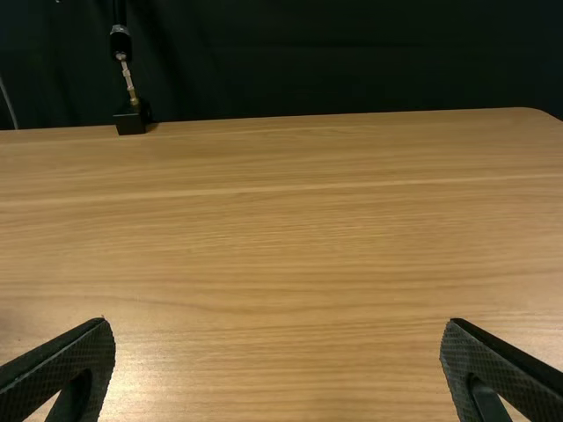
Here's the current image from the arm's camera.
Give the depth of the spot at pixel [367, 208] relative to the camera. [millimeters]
378

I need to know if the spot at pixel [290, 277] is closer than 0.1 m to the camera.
no

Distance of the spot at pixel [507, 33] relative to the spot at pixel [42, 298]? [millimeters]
792

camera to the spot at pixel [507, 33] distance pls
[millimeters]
602

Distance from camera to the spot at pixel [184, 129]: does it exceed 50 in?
no

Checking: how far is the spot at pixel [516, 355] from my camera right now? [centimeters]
6.8

